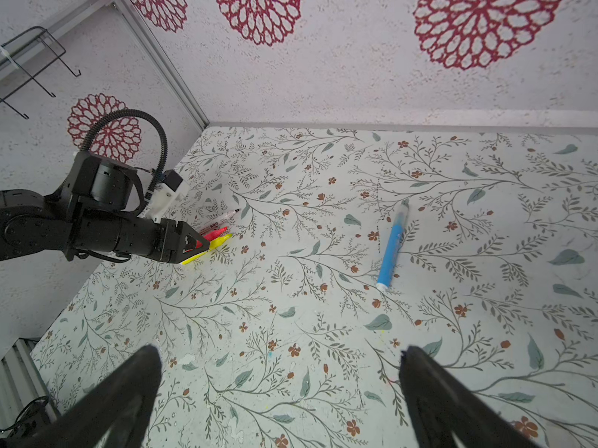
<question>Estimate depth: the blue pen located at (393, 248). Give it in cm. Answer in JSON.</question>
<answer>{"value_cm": 37.5}</answer>
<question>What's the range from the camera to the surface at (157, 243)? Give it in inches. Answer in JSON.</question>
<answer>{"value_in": 15.5}</answer>
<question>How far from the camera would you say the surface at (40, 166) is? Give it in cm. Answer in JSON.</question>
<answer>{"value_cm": 52.8}</answer>
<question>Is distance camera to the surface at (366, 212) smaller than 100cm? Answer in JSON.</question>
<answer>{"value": true}</answer>
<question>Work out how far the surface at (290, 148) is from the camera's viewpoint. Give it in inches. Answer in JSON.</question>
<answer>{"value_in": 23.4}</answer>
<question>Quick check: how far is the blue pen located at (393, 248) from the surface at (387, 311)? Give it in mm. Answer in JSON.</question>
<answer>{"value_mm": 83}</answer>
